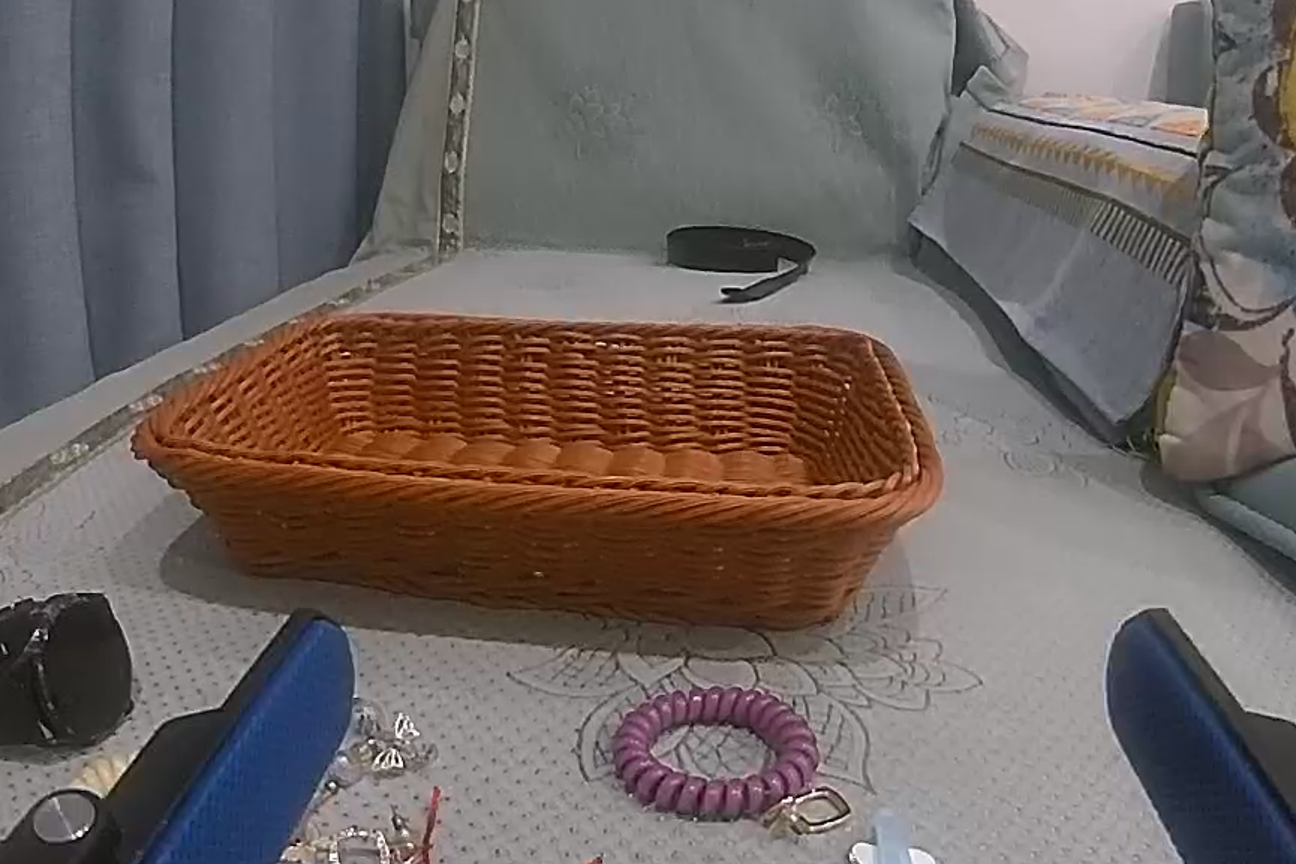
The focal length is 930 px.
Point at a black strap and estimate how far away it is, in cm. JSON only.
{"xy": [706, 246], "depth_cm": 110.9}
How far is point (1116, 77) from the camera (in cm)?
136.8
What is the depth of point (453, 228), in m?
1.197
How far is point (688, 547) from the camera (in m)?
0.283
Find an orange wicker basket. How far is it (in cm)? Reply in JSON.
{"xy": [639, 448], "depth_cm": 43.0}
